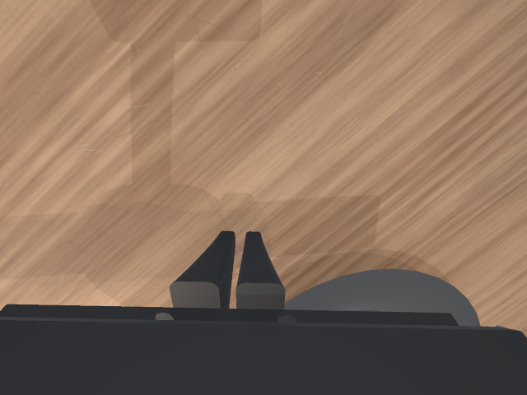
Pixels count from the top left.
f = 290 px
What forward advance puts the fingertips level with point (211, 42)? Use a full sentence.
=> Along where the gripper points, the separation between its tips and point (211, 42) is 1.7 centimetres.
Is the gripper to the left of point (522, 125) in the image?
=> yes
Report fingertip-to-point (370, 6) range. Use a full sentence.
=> Measured from the fingertips, point (370, 6) is 10.5 centimetres away.
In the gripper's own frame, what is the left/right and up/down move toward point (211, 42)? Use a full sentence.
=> Pointing the fingers straight at point (211, 42) calls for a shift of 0.9 centimetres left and 7.6 centimetres up.
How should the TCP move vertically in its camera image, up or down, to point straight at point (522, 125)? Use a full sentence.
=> Seen from the hand camera, aiming at point (522, 125) calls for a shift up.
